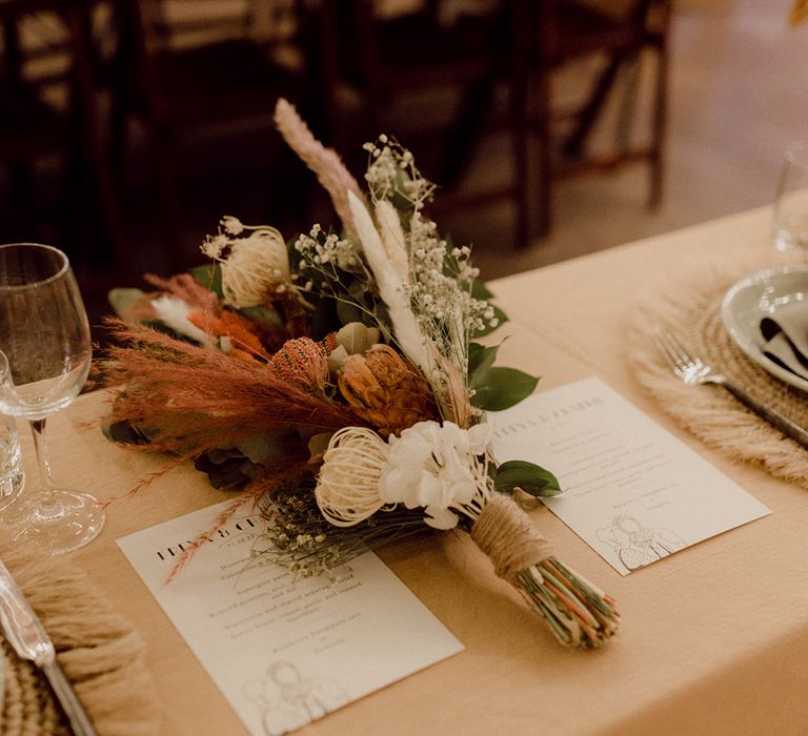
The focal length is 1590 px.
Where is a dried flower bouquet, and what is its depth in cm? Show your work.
Location: (343, 386)
Endpoints: (204, 251), (612, 630)
Span in the image = √((612 − 204)² + (630 − 251)²) = 557 px
Real span ≈ 35.1 cm
Depth = focal length × real span ÷ span in the image = 1590 × 35.1 ÷ 557 = 100.2 cm
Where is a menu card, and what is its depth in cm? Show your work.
Location: (285, 622)
Endpoints: (118, 544), (424, 667)
Span in the image = √((424 − 118)² + (667 − 544)²) = 330 px
Real span ≈ 19.6 cm
Depth = focal length × real span ÷ span in the image = 1590 × 19.6 ÷ 330 = 94.4 cm
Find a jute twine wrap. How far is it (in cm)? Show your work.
Location: (509, 538)
Endpoints: (486, 503), (528, 568)
Span in the image = √((528 − 486)² + (568 − 503)²) = 77 px
Real span ≈ 4.6 cm
Depth = focal length × real span ÷ span in the image = 1590 × 4.6 ÷ 77 = 95.0 cm
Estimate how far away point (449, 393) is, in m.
0.982
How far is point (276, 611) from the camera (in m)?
0.955
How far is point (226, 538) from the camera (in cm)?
101.2
